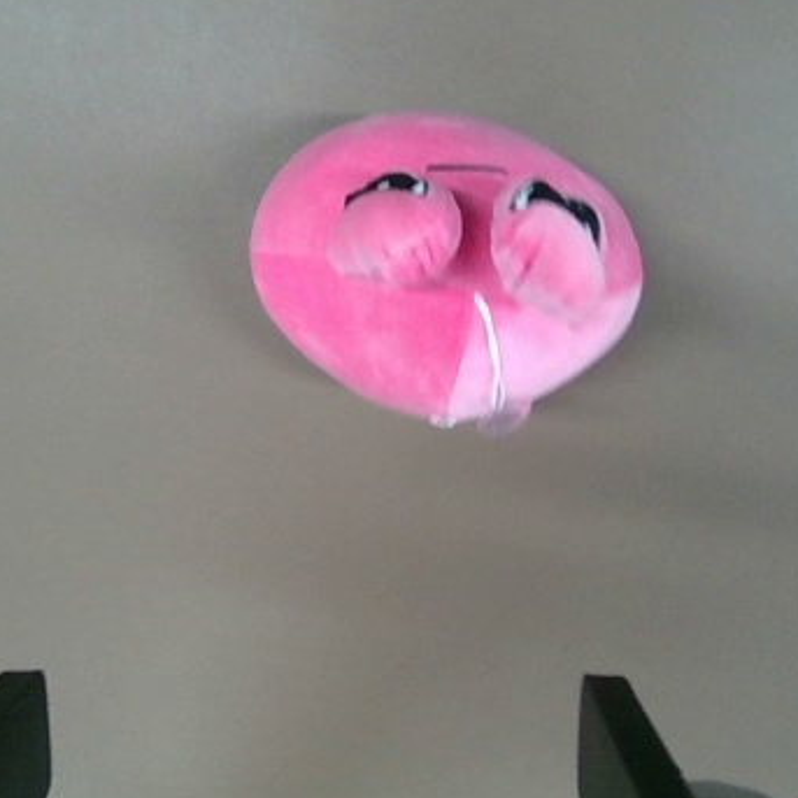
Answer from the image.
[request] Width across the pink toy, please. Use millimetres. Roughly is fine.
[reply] 172 millimetres
